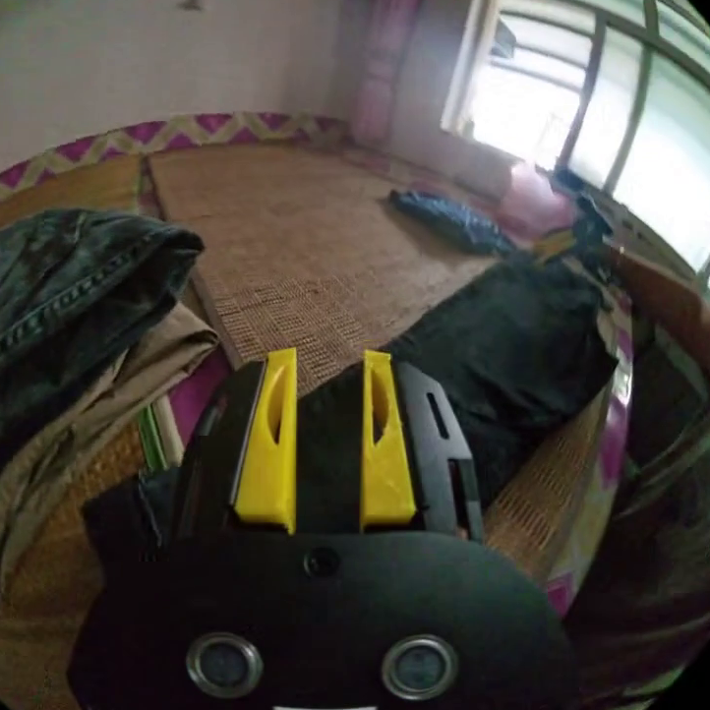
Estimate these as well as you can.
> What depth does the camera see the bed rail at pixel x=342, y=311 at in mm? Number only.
Not visible.
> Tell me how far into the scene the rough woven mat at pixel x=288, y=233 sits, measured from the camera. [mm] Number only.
630
